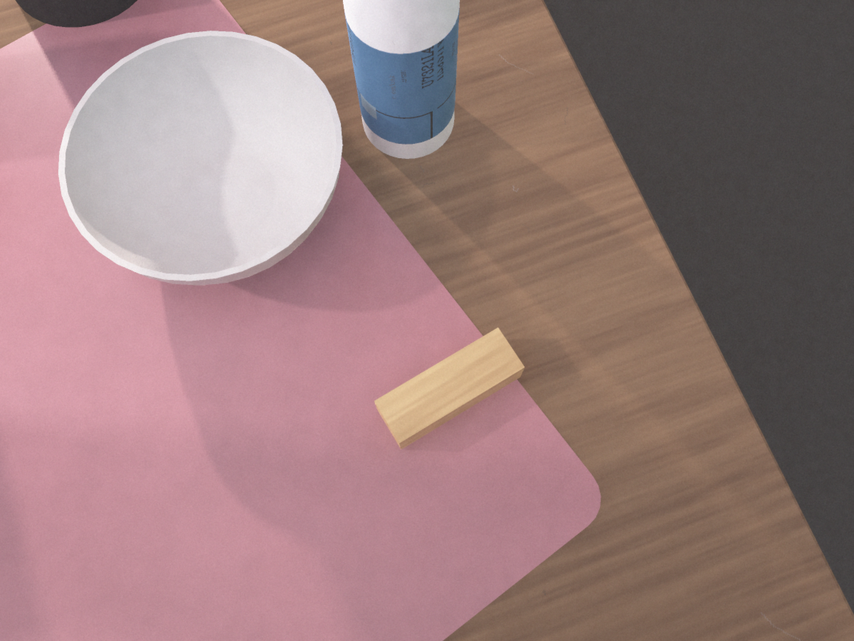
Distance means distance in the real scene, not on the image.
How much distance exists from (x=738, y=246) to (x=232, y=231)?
3.113 feet

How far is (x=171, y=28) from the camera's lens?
44.2cm

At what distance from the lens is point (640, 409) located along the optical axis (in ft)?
1.21

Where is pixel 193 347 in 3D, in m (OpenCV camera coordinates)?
(-0.118, 0.014, 0.381)

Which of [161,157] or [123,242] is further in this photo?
[161,157]

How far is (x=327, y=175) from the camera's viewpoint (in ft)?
1.24

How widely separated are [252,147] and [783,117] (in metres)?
1.07

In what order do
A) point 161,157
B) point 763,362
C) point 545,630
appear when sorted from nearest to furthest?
1. point 545,630
2. point 161,157
3. point 763,362

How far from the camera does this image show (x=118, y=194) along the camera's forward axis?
0.39 meters

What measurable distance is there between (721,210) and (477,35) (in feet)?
2.76

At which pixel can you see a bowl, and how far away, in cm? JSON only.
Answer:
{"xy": [201, 158], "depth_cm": 41.0}

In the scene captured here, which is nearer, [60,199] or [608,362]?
[608,362]

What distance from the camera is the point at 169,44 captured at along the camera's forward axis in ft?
1.24

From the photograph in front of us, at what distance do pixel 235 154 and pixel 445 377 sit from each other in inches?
6.81

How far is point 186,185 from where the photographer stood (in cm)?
40.5

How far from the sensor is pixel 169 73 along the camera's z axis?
39.1 cm

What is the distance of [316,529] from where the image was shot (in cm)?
35.3

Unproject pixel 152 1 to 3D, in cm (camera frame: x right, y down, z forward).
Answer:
(-16.4, -19.0, 44.8)
